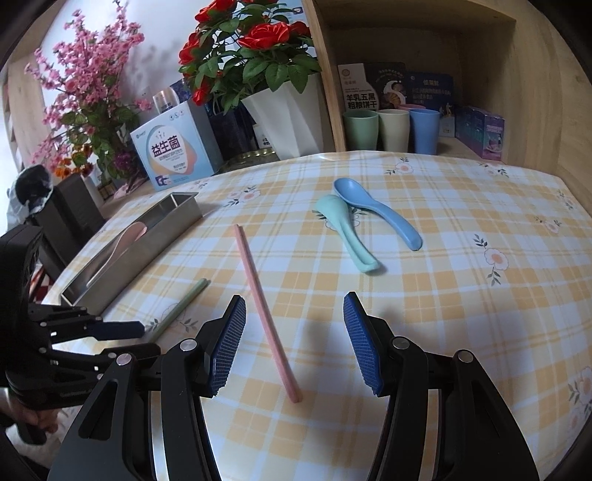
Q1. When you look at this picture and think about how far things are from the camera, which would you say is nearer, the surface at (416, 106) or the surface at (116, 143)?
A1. surface at (416, 106)

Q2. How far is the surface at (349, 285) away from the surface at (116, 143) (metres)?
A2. 1.186

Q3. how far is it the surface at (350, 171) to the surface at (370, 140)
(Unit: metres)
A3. 0.113

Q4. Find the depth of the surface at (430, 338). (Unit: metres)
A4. 0.129

